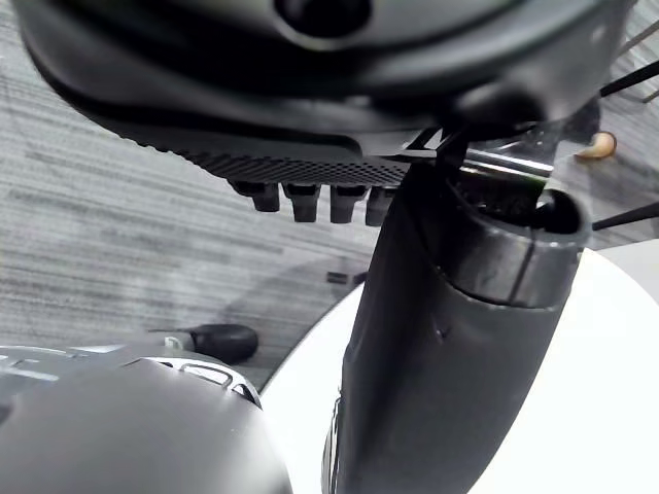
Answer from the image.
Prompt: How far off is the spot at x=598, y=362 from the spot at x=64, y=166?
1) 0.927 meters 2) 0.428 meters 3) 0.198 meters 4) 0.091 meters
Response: 1

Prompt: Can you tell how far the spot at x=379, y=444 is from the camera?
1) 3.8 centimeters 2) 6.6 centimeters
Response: 2

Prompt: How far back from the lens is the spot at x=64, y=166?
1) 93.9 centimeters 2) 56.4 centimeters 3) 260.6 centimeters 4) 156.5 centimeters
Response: 2

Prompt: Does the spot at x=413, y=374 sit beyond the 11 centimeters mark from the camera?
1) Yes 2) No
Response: 2

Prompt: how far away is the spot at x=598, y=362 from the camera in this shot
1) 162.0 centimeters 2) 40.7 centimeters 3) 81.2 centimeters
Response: 2

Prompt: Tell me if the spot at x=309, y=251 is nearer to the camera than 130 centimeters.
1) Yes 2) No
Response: 1

